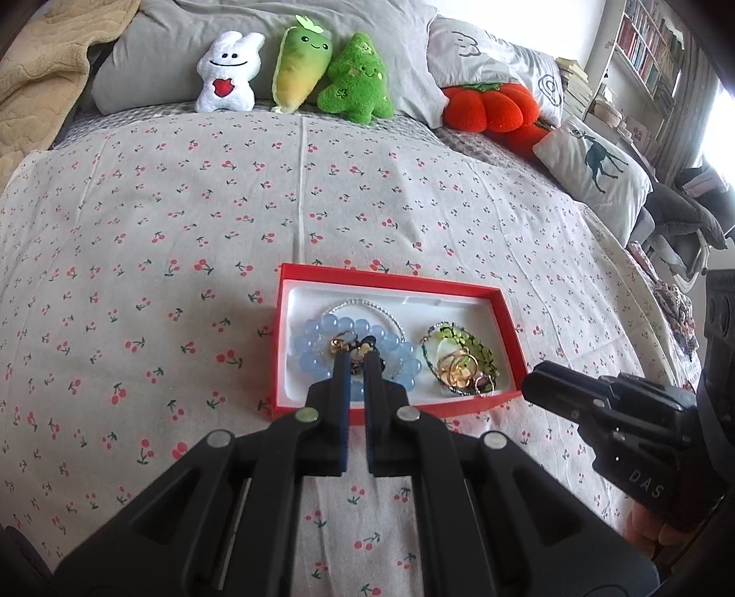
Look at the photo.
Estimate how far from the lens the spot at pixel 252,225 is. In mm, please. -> 257 millimeters
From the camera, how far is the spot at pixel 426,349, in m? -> 0.188 meters
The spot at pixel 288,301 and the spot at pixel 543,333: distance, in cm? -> 28.3 centimeters
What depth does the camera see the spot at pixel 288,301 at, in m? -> 0.175 meters
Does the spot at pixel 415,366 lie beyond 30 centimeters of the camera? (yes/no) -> No
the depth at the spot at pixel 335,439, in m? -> 0.070 meters
